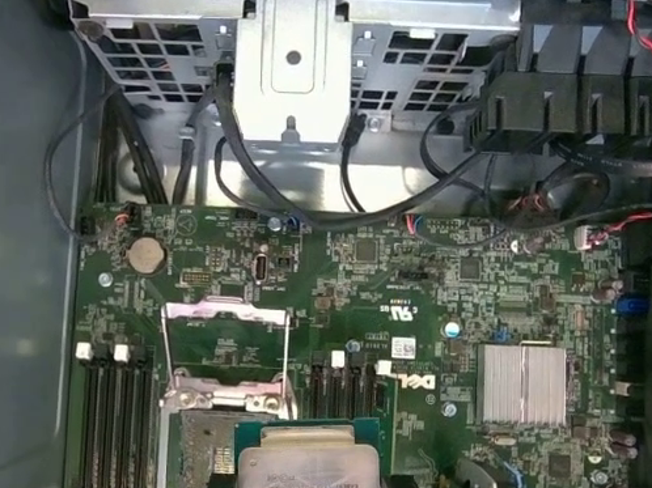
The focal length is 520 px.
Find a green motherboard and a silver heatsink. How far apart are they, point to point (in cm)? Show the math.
Green motherboard: pixel (407, 326), depth ≈ 28.8 cm
Silver heatsink: pixel (521, 389), depth ≈ 27.5 cm
Difference in the image plane ≈ 6.6 cm
Depth difference = 28.8 - 27.5 = 1.3 cm
Straight-line distance = √(difference in the image plane² + depth difference²) = √(6.6² + 1.3²) = 6.7 cm
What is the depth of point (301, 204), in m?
0.31
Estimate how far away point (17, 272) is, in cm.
23.1
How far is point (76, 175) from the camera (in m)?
0.29
